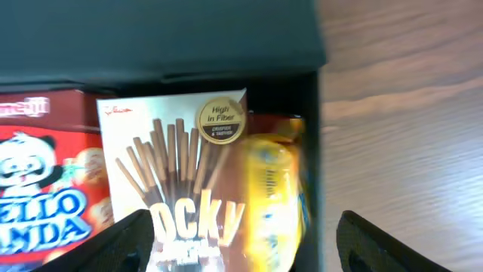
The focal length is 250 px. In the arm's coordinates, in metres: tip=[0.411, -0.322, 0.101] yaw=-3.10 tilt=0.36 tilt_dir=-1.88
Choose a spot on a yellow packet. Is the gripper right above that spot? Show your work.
Yellow packet: pixel (275, 188)
Spot straight below the gripper: (232, 191)
Error right in the image ≈ 0.023 m
Error up in the image ≈ 0.001 m
Image right, in the arm's axes = (cos(yaw), sin(yaw)) = (cos(-3.10), sin(-3.10)) = (-0.999, -0.042)
Image up, in the arm's axes = (-sin(yaw), cos(yaw)) = (0.042, -0.999)
Move = error right × image right + error up × image up = 0.023 × (-0.999, -0.042) + 0.001 × (0.042, -0.999) = (-0.023, -0.002) m
Goal = tip + move = (0.411, -0.322) + (-0.023, -0.002) = (0.388, -0.324) m
Length of the move = √((-0.023)² + (-0.002)²) = 0.023 m
Lined up (within 0.02 m)? 0.023 ≥ 0.02, so no
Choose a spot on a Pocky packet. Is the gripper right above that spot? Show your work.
Pocky packet: pixel (181, 188)
Spot straight below the gripper: (232, 191)
Error right in the image ≈ -0.027 m
Error up in the image ≈ 0.002 m
Image right, in the arm's axes = (cos(yaw), sin(yaw)) = (cos(-3.10), sin(-3.10)) = (-0.999, -0.042)
Image up, in the arm's axes = (-sin(yaw), cos(yaw)) = (0.042, -0.999)
Move = error right × image right + error up × image up = -0.027 × (-0.999, -0.042) + 0.002 × (0.042, -0.999) = (0.027, -0.001) m
Goal = tip + move = (0.411, -0.322) + (0.027, -0.001) = (0.438, -0.323) m
Length of the move = √(0.027² + (-0.001)²) = 0.027 m
Lined up (within 0.02 m)? 0.027 ≥ 0.02, so no
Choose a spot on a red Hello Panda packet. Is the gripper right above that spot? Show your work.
Red Hello Panda packet: pixel (45, 188)
Spot straight below the gripper: (232, 191)
Error right in the image ≈ -0.093 m
Error up in the image ≈ 0.003 m
Image right, in the arm's axes = (cos(yaw), sin(yaw)) = (cos(-3.10), sin(-3.10)) = (-0.999, -0.042)
Image up, in the arm's axes = (-sin(yaw), cos(yaw)) = (0.042, -0.999)
Move = error right × image right + error up × image up = -0.093 × (-0.999, -0.042) + 0.003 × (0.042, -0.999) = (0.093, 0.001) m
Goal = tip + move = (0.411, -0.322) + (0.093, 0.001) = (0.504, -0.321) m
Length of the move = √(0.093² + 0.001²) = 0.093 m
Lined up (within 0.02 m)? 0.093 ≥ 0.02, so no
